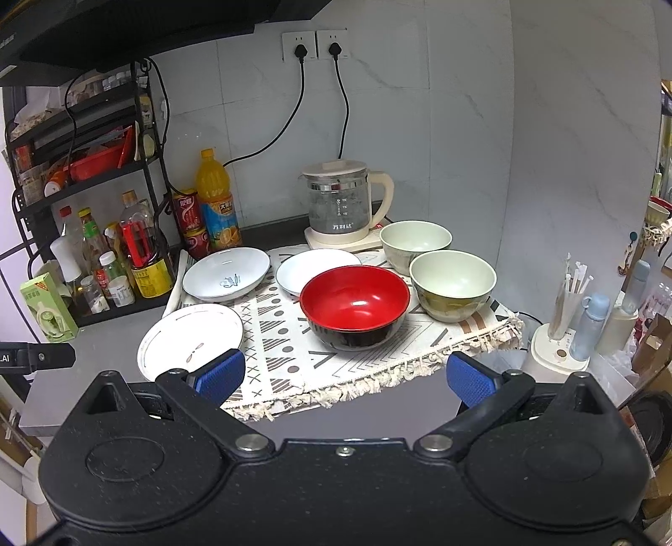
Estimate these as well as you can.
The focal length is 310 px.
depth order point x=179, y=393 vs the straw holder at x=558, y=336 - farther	the straw holder at x=558, y=336
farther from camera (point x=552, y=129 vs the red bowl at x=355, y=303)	point x=552, y=129
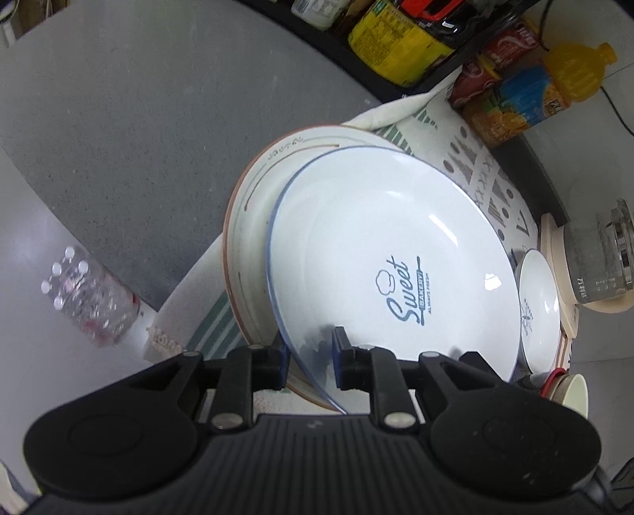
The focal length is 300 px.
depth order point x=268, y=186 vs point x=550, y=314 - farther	point x=550, y=314
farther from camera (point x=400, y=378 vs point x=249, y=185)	point x=249, y=185
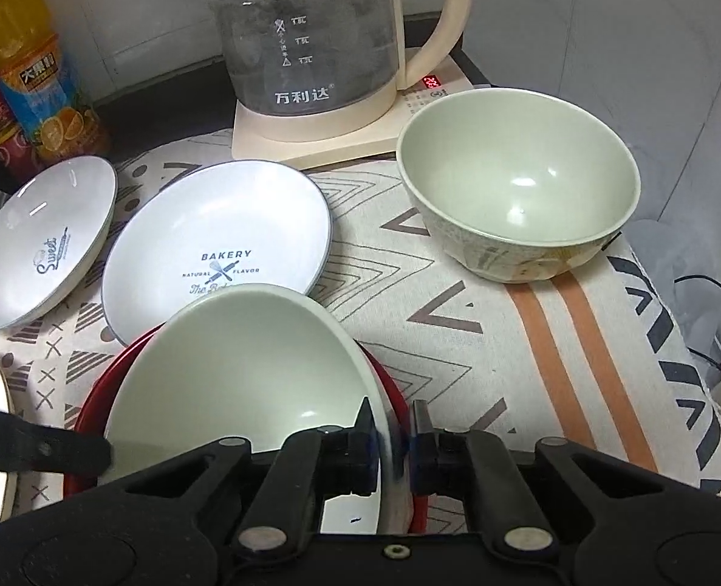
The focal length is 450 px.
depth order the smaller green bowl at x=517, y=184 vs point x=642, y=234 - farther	point x=642, y=234
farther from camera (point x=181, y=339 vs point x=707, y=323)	point x=707, y=323
